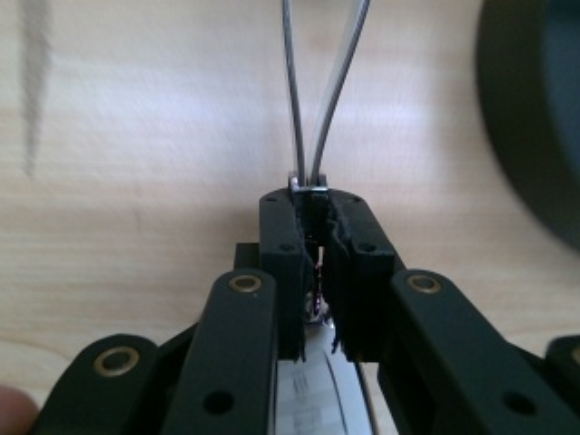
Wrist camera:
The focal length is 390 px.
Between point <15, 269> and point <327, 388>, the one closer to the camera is point <327, 388>.
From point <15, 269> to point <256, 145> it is 8.8 centimeters.
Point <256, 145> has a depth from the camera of 12.9 centimeters.
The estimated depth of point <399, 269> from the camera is 8.1 centimeters.
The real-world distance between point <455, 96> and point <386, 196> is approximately 4.1 centimeters.
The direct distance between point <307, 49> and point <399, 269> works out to 8.2 centimeters.
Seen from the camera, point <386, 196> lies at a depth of 13.3 centimeters.
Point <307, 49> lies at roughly 12.9 centimeters from the camera.
